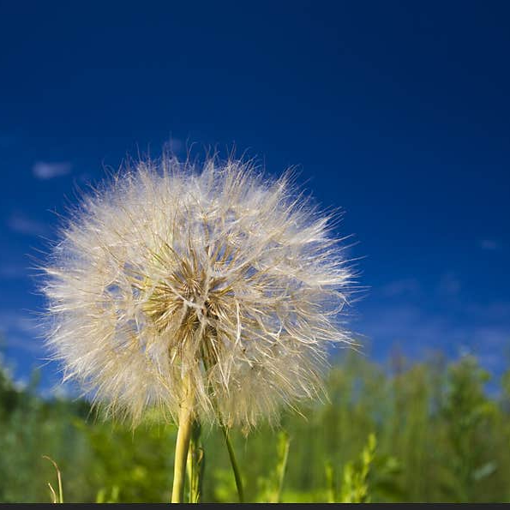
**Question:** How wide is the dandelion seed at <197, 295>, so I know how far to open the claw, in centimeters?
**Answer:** 8.5 centimeters.

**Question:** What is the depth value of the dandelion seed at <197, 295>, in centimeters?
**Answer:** 23.5 centimeters.

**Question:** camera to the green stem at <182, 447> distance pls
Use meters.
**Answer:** 0.206 meters.

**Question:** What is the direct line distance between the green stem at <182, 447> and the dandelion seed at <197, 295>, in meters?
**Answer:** 0.046 meters.

